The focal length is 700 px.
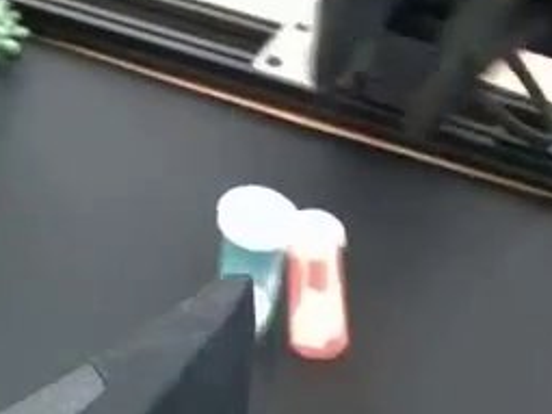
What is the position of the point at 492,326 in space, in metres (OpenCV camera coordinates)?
(0.099, 0.054, 0.314)

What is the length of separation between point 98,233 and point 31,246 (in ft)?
0.095

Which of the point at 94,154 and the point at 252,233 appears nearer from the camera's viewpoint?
the point at 252,233

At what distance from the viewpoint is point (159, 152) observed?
381mm

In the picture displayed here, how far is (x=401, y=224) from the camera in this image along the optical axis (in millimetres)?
359

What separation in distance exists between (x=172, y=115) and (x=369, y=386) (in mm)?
201

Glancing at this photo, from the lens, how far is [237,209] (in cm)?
25.9

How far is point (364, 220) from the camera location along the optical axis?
359 millimetres

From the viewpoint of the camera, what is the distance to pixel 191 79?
439 mm

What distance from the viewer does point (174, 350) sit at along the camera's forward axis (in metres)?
0.080

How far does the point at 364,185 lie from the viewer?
0.382 m

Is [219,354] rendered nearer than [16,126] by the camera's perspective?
Yes

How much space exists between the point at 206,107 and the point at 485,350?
21.5 centimetres

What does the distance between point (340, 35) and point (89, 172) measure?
0.161m

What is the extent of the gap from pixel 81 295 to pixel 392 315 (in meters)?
0.134

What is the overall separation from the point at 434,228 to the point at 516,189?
0.227 feet

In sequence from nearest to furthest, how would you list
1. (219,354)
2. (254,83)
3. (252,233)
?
(219,354) → (252,233) → (254,83)

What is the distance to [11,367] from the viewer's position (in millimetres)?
271

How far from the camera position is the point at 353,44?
0.884 ft

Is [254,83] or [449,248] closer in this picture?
[449,248]

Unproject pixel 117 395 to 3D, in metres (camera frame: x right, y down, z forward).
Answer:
(-0.015, 0.018, 0.071)

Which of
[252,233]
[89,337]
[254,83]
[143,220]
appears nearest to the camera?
[252,233]

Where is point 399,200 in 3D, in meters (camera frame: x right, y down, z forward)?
(0.067, -0.004, 0.375)
